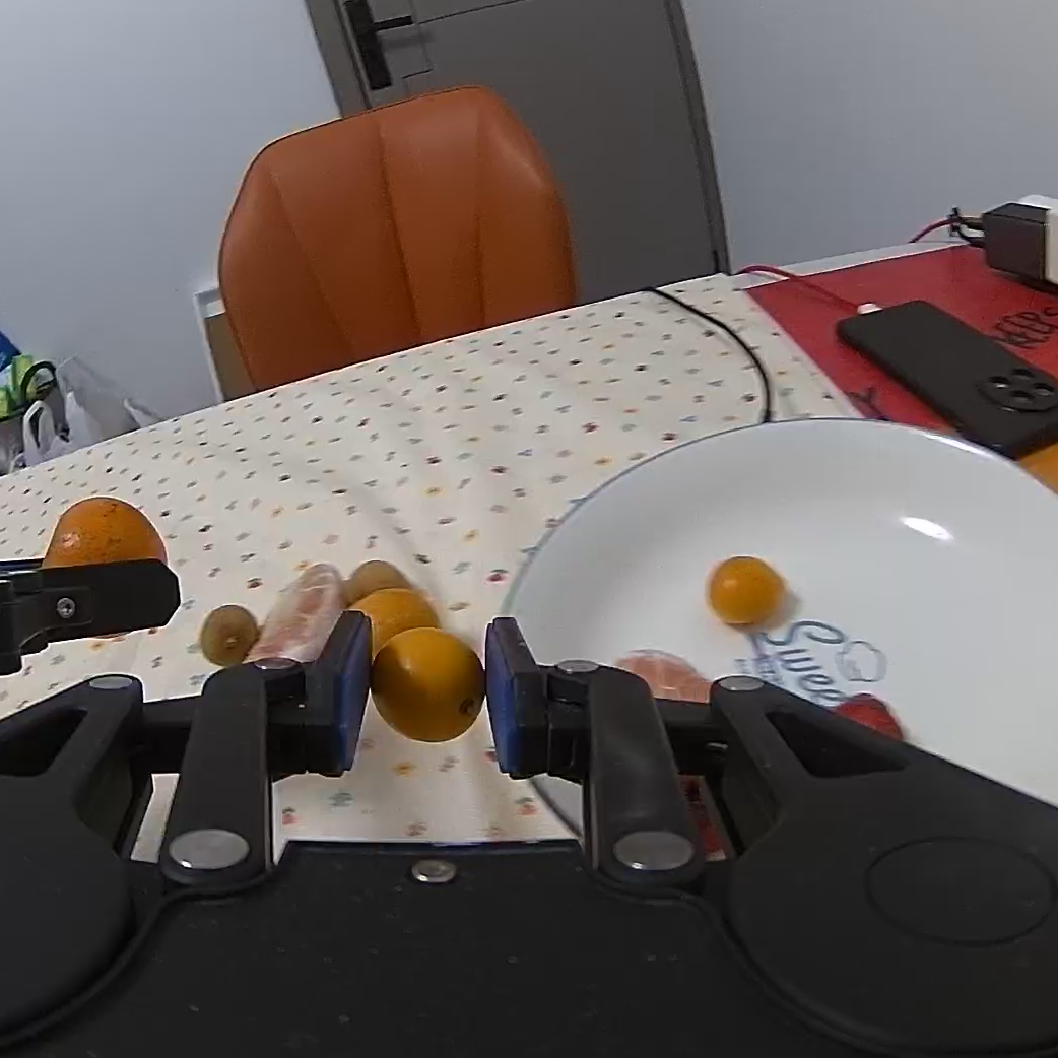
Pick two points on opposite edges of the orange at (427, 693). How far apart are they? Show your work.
Physical span ≈ 2.0 cm
Edge pixels: (427, 627), (427, 741)
Span in pixels = 741 − 627 = 114 px
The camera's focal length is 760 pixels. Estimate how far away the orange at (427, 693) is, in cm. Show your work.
Distance from the camera = focal length × physical span / span in pixels = 760 × 2.0 / 114 = 13.3 cm
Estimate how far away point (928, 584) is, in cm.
22.6
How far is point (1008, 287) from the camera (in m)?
0.410
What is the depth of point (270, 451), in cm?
48.8
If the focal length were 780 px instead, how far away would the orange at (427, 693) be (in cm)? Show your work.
Distance from the camera = focal length × physical span / span in pixels = 780 × 2.0 / 114 = 13.7 cm
